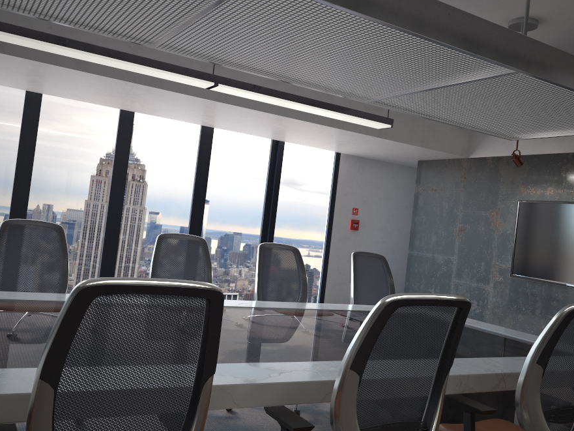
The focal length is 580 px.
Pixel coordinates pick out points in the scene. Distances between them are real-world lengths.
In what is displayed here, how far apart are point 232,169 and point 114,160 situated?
170 centimetres

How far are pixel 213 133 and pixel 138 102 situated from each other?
1687 millimetres

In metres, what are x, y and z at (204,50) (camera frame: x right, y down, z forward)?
(-0.49, -0.99, 3.45)

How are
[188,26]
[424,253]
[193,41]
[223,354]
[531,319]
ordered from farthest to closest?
[424,253]
[531,319]
[193,41]
[188,26]
[223,354]

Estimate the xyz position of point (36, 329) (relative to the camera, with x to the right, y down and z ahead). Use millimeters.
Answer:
(-1100, 501, 2536)

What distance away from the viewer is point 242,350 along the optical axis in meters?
2.61

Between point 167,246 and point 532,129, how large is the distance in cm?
303

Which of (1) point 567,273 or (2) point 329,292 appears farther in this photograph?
(2) point 329,292

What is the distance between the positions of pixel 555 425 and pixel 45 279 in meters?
3.03

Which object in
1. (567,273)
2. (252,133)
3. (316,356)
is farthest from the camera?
(252,133)

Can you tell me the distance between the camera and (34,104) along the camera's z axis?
6979mm

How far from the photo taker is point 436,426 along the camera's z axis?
2.10m

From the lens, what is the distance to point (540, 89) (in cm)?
349

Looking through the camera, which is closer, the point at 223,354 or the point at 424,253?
the point at 223,354

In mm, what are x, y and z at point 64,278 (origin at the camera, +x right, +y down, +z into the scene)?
(-1466, 412, 3800)

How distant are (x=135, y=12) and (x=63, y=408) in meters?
2.08

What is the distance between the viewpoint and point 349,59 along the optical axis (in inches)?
130

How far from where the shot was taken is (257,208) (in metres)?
8.63

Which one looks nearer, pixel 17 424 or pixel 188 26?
pixel 188 26

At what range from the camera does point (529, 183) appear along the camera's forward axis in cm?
719

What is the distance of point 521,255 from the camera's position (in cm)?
704

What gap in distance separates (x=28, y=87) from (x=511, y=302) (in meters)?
6.32

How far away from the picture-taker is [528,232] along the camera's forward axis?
6988mm
